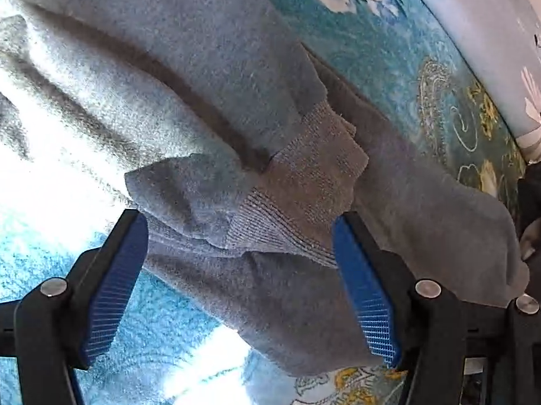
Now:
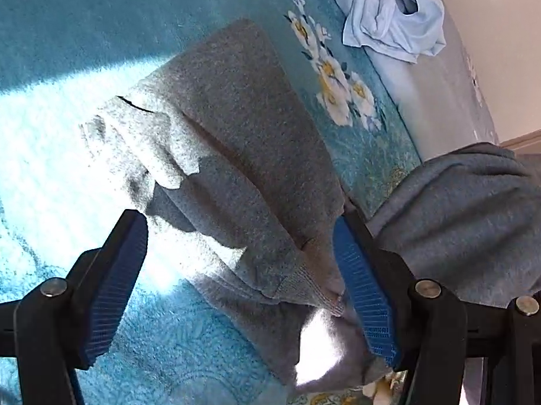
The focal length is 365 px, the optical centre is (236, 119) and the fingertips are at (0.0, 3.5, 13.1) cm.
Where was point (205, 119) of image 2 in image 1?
[85, 11]
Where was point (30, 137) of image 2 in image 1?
out of view
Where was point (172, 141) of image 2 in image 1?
[30, 46]
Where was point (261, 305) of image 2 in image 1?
[218, 260]
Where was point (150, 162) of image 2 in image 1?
out of view
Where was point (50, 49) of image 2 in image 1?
out of view
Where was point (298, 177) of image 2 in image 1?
[243, 66]
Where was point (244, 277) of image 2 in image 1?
[168, 221]
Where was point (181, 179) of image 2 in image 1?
[45, 90]
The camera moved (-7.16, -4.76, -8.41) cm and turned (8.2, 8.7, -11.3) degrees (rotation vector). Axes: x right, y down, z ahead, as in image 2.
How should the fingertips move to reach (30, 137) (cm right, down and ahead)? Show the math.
In image 1: out of view, so can't triangulate
Depth by eye ≈ 19.7 cm
Right of the camera ≈ -12.6 cm
Down from the camera ≈ 1.1 cm
Offset = (right, down, depth) − fingertips = (-12.6, 1.1, 19.7) − (0.0, 3.5, 13.1) = (-12.6, -2.4, 6.6) cm
Between the fingers? no
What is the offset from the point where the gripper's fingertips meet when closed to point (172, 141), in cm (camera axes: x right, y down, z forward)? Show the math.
In image 1: (30, 46)
Lens distortion: too large to triangulate
Depth by eye ≈ 22.0 cm
Right of the camera = (x − centre x) × depth / focal length = (172 − 236) × 22.0 / 365 = -3.9 cm
Down from the camera = (y − centre y) × depth / focal length = (141 − 119) × 22.0 / 365 = 1.3 cm
Offset = (right, down, depth) − fingertips = (-3.9, 1.3, 22.0) − (0.0, 3.5, 13.1) = (-3.9, -2.2, 8.9) cm
Between the fingers? no
